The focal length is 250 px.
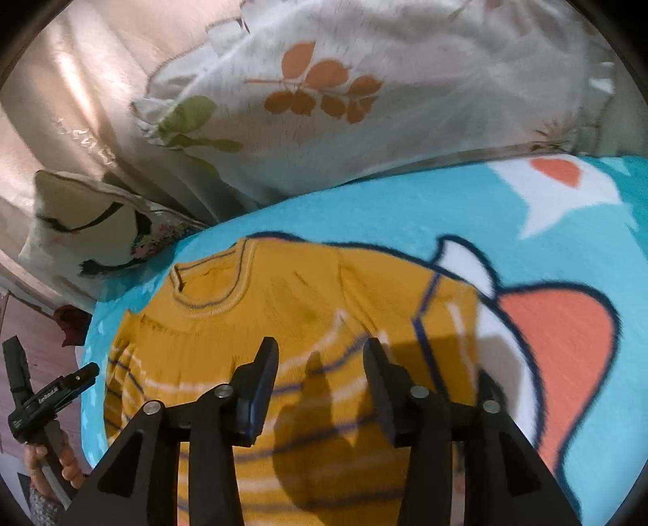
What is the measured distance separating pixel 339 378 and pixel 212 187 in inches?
12.13

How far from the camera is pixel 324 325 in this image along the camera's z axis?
16.0 centimetres

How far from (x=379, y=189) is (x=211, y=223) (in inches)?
11.70

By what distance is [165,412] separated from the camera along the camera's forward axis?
0.213 feet

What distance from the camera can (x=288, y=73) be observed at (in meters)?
0.126

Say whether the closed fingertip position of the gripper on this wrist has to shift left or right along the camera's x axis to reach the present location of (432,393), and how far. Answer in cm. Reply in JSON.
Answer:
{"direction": "right", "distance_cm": 3.7}

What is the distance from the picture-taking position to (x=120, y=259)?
1.007 ft

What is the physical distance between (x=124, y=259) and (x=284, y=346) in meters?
0.337

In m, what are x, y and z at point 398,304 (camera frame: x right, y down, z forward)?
(0.047, 0.016, 0.143)

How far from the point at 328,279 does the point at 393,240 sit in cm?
6.1

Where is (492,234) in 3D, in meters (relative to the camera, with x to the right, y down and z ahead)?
(0.129, -0.033, 0.152)

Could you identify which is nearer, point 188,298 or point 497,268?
point 497,268

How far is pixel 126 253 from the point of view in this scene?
0.999 feet

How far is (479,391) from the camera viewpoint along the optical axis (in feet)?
0.382

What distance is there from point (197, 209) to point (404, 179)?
315mm

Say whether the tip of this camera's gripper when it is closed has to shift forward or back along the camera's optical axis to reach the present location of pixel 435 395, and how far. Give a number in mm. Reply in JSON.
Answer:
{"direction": "back", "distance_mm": 58}

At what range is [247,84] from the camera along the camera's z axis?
0.133m

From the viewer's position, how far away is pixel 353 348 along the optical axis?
139mm

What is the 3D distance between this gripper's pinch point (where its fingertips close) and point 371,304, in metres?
0.043

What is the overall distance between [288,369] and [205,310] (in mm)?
126

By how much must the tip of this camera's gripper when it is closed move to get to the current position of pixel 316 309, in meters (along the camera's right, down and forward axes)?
(-0.004, -0.015, 0.038)

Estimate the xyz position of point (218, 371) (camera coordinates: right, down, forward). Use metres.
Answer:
(-0.079, 0.073, 0.173)

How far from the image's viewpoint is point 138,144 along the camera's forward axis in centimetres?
21.4

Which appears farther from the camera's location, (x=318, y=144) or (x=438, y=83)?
(x=318, y=144)

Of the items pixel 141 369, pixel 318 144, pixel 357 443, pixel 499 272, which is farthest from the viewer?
pixel 141 369

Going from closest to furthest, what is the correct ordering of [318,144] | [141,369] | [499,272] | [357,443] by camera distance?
[357,443]
[499,272]
[318,144]
[141,369]
